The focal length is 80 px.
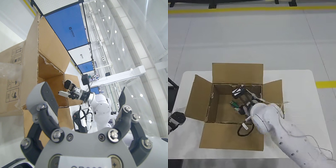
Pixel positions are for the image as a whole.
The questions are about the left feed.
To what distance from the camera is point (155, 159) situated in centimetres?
24.4

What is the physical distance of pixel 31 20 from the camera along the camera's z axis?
1498 mm

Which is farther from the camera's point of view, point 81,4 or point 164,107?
point 164,107

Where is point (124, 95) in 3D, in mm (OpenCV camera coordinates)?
(55, 15, 103)

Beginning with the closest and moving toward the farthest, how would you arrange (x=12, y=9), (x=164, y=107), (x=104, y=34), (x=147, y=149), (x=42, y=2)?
(x=147, y=149) < (x=12, y=9) < (x=42, y=2) < (x=164, y=107) < (x=104, y=34)

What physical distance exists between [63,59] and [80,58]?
11.714ft

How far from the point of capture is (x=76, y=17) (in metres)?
2.019

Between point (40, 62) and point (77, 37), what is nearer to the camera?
point (40, 62)

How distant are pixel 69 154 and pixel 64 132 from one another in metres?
0.015

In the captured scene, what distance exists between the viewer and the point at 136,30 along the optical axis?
14.070ft

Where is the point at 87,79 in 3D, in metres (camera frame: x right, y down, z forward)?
(0.018, -0.021, 0.348)

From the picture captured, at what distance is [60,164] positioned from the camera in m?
0.043

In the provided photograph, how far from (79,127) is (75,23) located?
3036mm

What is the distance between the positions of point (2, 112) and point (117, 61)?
707.9 cm

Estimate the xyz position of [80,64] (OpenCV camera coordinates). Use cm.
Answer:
(-18.1, -110.3, 440.7)

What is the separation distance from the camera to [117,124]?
0.224 feet

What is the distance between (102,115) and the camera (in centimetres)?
41.6

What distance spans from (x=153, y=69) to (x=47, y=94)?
222.57 inches

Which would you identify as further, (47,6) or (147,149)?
(47,6)

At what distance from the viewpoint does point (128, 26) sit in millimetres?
4429

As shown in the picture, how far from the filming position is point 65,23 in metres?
2.122

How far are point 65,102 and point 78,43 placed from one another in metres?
2.987

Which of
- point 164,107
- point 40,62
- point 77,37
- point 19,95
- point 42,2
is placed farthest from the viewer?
point 164,107
